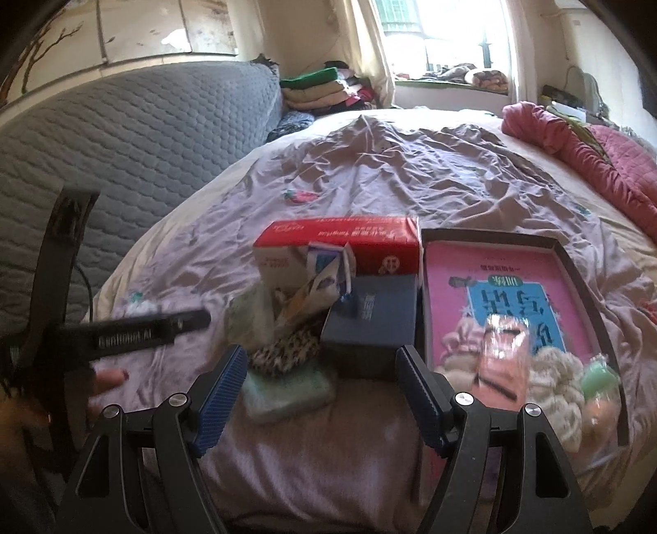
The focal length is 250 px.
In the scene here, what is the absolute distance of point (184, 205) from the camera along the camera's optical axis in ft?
2.09

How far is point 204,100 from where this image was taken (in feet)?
2.48

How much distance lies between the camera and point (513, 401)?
0.364 feet

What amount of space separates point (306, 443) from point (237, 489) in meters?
0.08

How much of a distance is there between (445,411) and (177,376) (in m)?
0.27

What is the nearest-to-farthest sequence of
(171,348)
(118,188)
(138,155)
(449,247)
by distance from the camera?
1. (171,348)
2. (449,247)
3. (118,188)
4. (138,155)

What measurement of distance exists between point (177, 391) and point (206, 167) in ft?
2.73

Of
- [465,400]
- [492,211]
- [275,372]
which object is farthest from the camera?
[492,211]

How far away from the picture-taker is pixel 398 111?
4.123 feet

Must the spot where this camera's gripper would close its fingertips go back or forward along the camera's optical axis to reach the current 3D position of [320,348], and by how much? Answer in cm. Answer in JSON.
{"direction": "forward", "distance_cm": 7.8}

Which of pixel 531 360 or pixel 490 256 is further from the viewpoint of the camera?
pixel 490 256

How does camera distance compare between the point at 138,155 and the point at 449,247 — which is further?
the point at 138,155

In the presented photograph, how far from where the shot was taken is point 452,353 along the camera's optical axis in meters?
0.18

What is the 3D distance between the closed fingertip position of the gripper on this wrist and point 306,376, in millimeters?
83

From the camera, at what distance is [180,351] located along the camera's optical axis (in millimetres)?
259

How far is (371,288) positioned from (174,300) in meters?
0.29

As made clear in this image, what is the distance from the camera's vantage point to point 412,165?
534 millimetres

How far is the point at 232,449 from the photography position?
172 mm

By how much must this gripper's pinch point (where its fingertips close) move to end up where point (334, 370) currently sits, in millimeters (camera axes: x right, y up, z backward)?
(8, -44, -90)

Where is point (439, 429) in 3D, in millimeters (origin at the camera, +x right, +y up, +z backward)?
(37, -48, -65)

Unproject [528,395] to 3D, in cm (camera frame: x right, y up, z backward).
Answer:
(13.3, -7.4, -11.2)

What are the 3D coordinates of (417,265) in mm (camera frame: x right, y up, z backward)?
(84, 15, -218)

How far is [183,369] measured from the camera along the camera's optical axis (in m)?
0.24

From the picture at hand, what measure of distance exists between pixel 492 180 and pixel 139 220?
861mm

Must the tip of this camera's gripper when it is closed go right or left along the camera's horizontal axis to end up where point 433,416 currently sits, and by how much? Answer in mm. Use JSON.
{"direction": "right", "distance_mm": 36}

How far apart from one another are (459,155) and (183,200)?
0.85m

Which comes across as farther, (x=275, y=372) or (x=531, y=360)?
(x=275, y=372)
